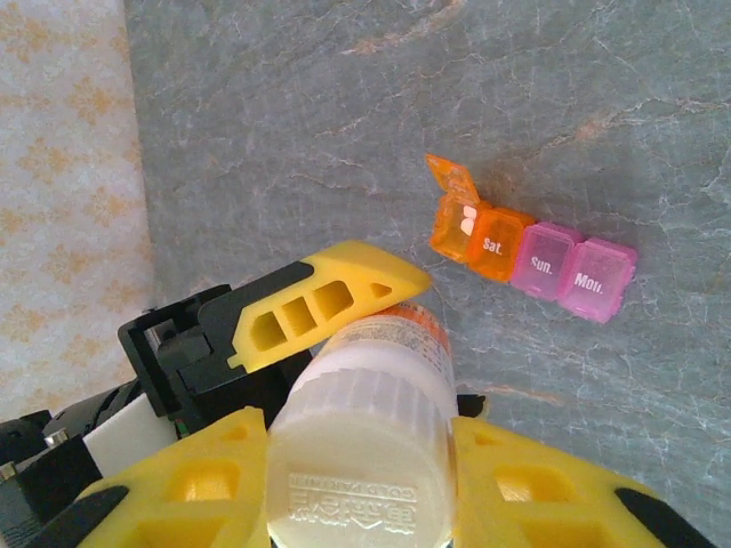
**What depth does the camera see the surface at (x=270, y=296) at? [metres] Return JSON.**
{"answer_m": 0.136}

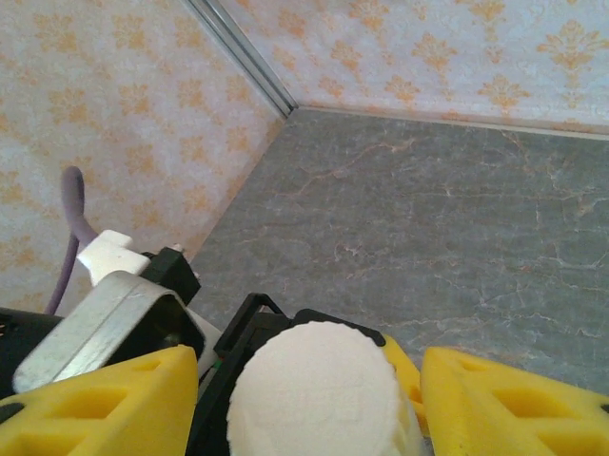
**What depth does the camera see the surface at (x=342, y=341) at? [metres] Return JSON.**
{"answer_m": 0.102}

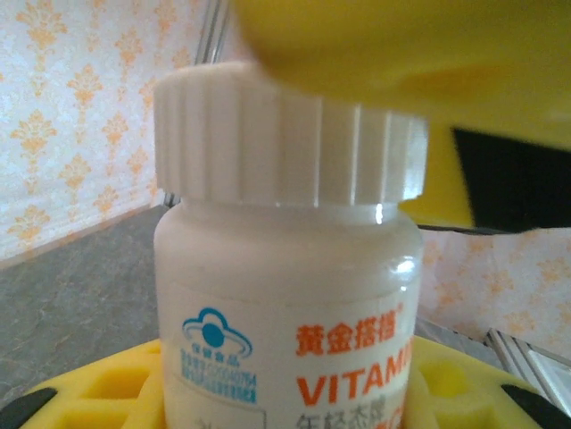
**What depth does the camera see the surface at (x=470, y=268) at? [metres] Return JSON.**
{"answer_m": 0.691}

